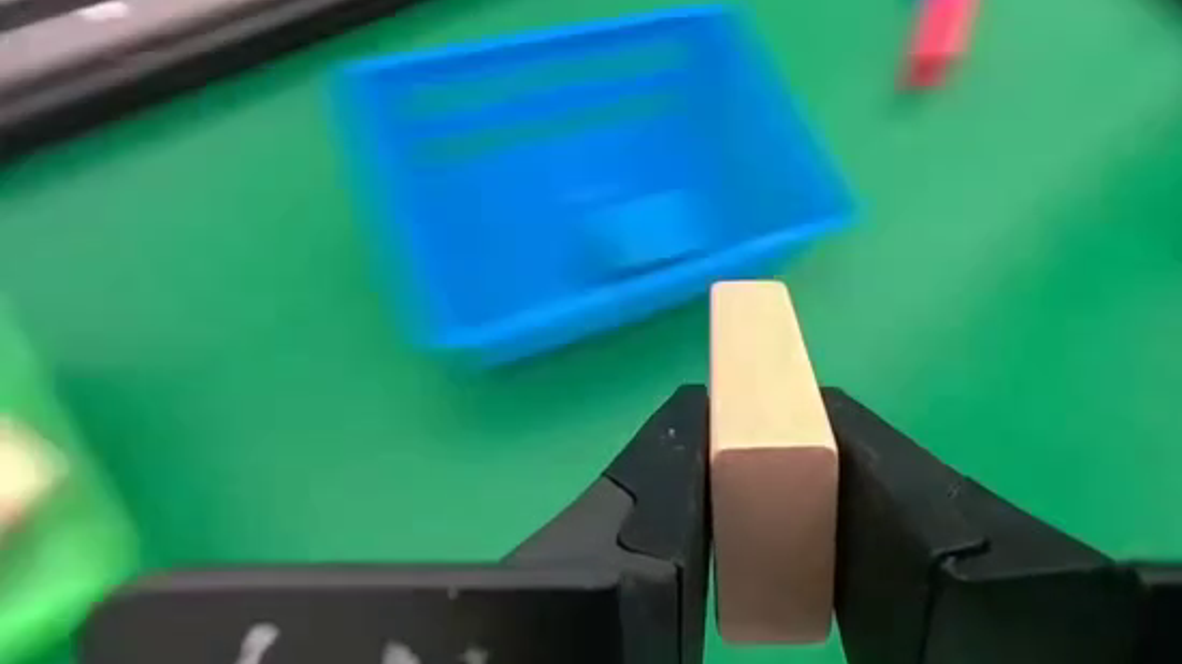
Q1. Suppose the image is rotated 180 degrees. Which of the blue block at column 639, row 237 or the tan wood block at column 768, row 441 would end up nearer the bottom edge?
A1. the blue block

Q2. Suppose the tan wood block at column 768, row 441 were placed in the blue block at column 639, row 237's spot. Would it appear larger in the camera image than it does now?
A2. no

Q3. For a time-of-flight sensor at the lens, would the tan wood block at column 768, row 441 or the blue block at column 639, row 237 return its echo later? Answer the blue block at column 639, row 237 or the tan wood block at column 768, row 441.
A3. the blue block

